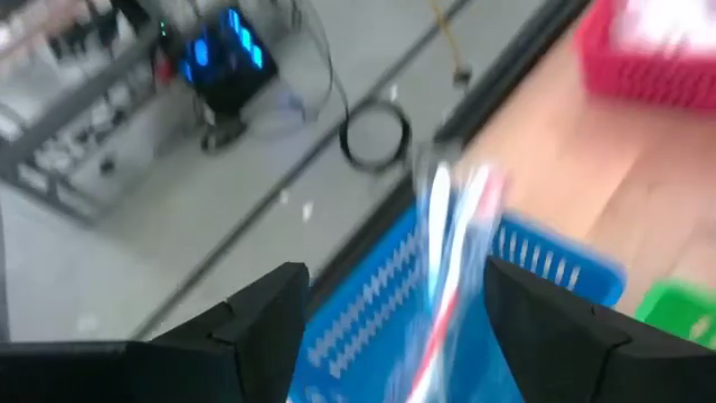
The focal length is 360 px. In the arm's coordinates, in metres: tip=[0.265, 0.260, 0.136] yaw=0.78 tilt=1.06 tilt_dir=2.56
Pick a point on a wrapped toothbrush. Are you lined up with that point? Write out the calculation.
Wrapped toothbrush: pixel (448, 252)
Where the gripper would land if lowered vertically: (452, 360)
Error right in the picture ≈ 0.009 m
Error up in the picture ≈ 0.050 m
Picture right, in the arm's axes = (cos(yaw), sin(yaw)) = (cos(0.78), sin(0.78)) = (0.711, 0.703)
Picture up, in the arm's axes = (-sin(yaw), cos(yaw)) = (-0.703, 0.711)
Move = error right × picture right + error up × picture up = 0.009 × (0.711, 0.703) + 0.050 × (-0.703, 0.711) = (-0.029, 0.042) m
Goal = tip + move = (0.265, 0.260) + (-0.029, 0.042) = (0.236, 0.302) m
Distance to move = √((-0.029)² + 0.042²) = 0.051 m
Lined up (within 0.02 m)? 0.051 ≥ 0.02, so no
